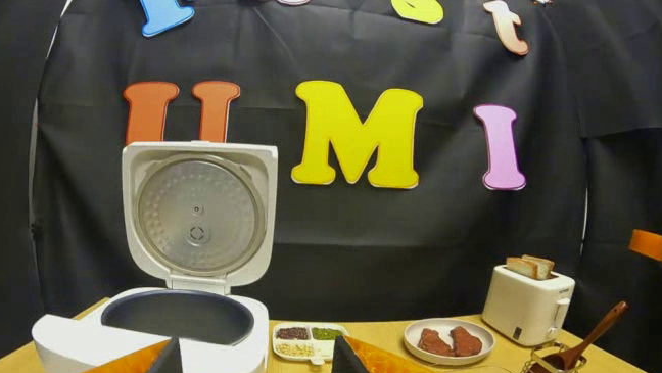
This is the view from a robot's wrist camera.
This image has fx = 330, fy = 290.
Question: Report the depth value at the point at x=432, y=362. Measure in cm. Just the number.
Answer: 53

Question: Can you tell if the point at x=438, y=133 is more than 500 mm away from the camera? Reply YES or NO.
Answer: YES

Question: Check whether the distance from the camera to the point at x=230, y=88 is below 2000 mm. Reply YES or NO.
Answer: YES

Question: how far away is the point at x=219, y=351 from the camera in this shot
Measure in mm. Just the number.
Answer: 246

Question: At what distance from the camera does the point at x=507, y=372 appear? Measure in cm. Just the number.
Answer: 46

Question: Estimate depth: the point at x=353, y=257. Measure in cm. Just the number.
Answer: 87

